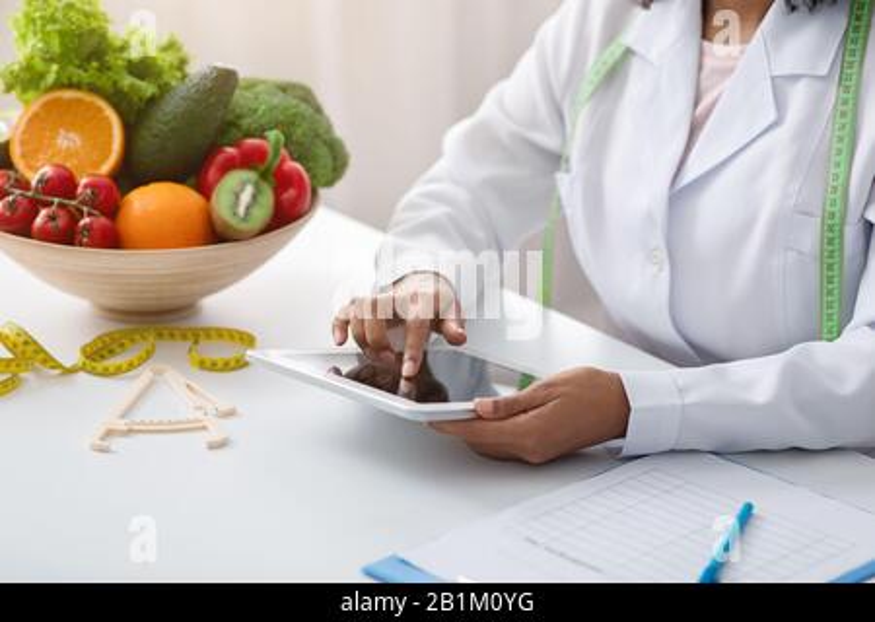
teleop here, will the blue pen at <726, 545> fit between the pads at 0.02 m open? Answer yes or no. -> yes
Does the kiwi fruit at <242, 207> measure less than 0.03 m from side to side? Answer yes or no. -> no
The orange fruit at <69, 135> width? -> 0.09 m
What's the minimum gripper opening that fits around the red bell pepper? -> 0.09 m
